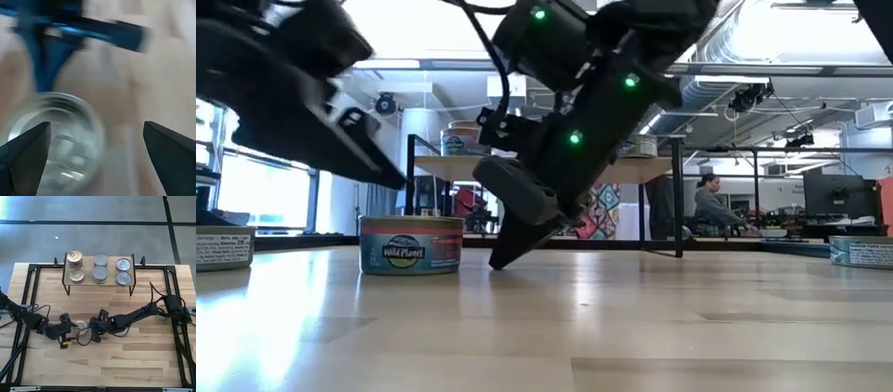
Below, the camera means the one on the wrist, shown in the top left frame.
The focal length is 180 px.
Are the gripper and the tin seen at (55, 142) aligned to within 1.6 inches? Write 1 for yes and 0 for no.

0

Along the tool's pointing axis, how far past the tip is the tin seen at (55, 142), in inches? Roughly is fine.

2 inches

